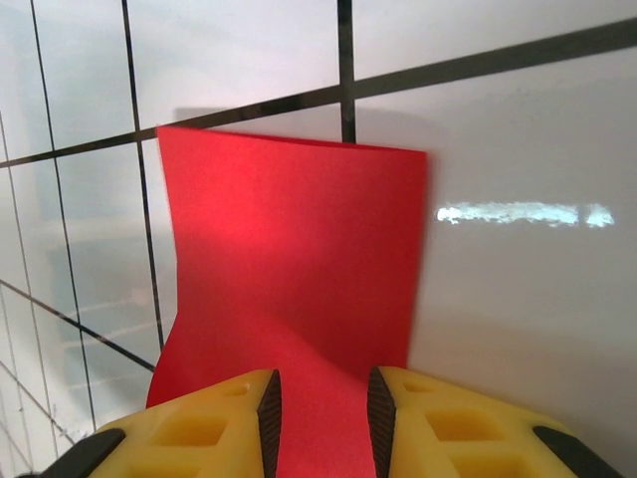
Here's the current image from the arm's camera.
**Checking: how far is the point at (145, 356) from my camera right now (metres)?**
I'd say 0.178 metres.

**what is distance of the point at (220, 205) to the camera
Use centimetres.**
Its depth is about 12.2 centimetres.

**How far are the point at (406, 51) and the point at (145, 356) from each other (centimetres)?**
Just about 16.5 centimetres.

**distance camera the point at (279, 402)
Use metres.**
0.092 metres, roughly.

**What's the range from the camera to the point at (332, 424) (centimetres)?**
Around 10.8 centimetres.

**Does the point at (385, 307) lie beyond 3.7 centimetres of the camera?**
yes

